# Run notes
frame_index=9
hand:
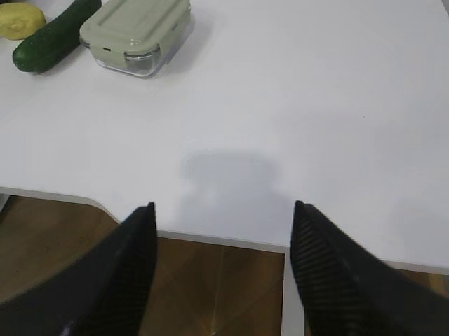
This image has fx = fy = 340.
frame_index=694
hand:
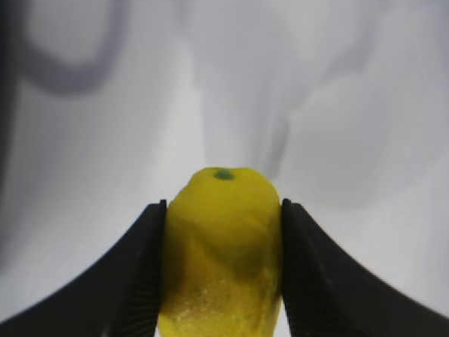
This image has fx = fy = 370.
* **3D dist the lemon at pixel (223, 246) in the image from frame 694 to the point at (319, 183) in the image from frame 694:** 90 mm
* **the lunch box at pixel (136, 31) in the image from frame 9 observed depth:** 400 mm
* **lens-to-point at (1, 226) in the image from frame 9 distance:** 1273 mm
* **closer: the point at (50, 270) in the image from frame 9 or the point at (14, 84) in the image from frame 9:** The point at (14, 84) in the image from frame 9
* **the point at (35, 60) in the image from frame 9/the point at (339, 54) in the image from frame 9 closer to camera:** The point at (35, 60) in the image from frame 9
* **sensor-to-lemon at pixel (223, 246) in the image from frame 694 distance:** 102 mm
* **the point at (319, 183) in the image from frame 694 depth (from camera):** 178 mm
